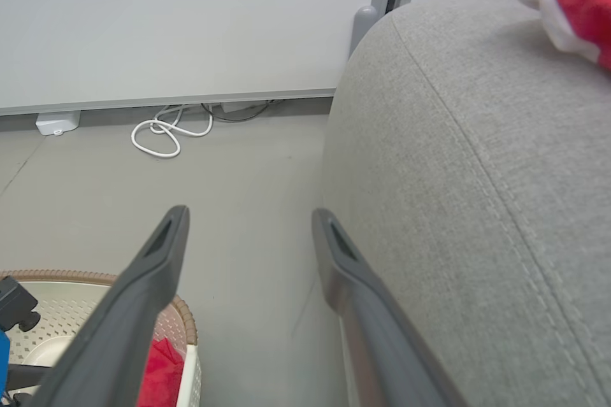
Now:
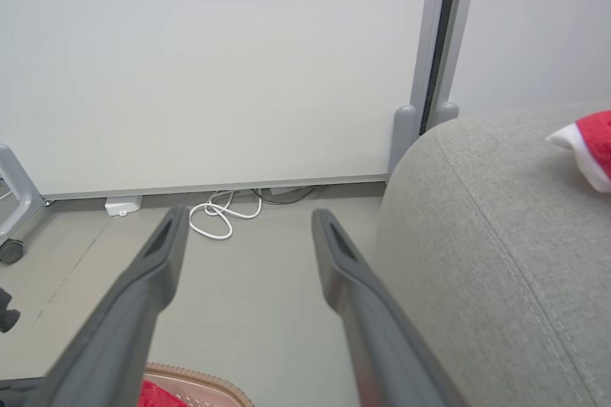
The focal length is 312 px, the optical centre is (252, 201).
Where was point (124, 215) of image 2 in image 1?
[59, 134]
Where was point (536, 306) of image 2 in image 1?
[478, 167]
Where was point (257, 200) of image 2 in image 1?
[208, 118]
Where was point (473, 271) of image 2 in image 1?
[415, 144]
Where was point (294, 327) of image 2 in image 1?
[241, 240]
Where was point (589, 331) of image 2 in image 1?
[535, 186]
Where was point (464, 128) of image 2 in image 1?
[422, 6]
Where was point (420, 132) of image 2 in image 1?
hidden
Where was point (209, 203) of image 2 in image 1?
[155, 120]
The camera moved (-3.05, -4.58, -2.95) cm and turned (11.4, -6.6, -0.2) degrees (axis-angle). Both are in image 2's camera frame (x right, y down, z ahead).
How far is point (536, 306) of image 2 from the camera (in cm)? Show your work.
In image 1: (478, 167)
Lens distortion: too large to triangulate
Depth ≈ 16.7 cm
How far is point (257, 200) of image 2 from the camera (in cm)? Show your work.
In image 1: (208, 118)
Lens distortion: small
With the camera's turn undone = (208, 118) rotated by (-11.4, 6.6, 0.2) degrees = (245, 182)
Parallax in y = 182 - 200 = -18 px
Pixels from centre = 182 - 201 = -19 px
Depth = (focal length · move down - pixels from centre · move ahead) / parallax = (312 · (-4.58) - (-19) · (-2.95)) / (-18) = (-1428.96 - 56.05) / (-18) = -1485.01 / (-18) = 82.5 cm
